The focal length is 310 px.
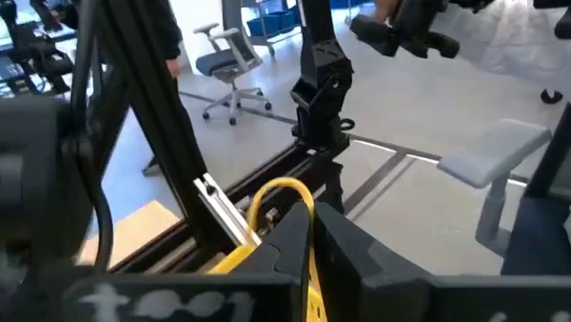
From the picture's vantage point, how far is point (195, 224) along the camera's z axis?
35.1 cm

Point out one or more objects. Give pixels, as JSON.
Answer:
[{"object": "yellow rubber band", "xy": [283, 191]}]

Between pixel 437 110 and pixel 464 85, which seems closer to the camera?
pixel 437 110

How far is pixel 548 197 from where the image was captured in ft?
2.19

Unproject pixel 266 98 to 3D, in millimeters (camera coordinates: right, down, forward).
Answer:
(-187, -628, 3112)

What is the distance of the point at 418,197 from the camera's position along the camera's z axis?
160.5cm

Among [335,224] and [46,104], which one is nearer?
[335,224]

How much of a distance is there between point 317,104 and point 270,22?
12.635ft

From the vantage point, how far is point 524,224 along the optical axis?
64.5 cm

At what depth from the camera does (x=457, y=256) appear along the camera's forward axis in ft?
4.15

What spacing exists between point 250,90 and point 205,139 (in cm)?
85.0

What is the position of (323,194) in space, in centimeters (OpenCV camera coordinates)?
(6.0, 5.4, 49.2)

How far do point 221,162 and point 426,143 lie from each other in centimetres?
143.2

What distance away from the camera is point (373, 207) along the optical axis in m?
1.61

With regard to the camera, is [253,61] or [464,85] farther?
[253,61]

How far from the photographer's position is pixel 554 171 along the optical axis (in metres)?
0.64

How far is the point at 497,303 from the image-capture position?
0.04 m

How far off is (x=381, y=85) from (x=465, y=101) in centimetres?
80.6
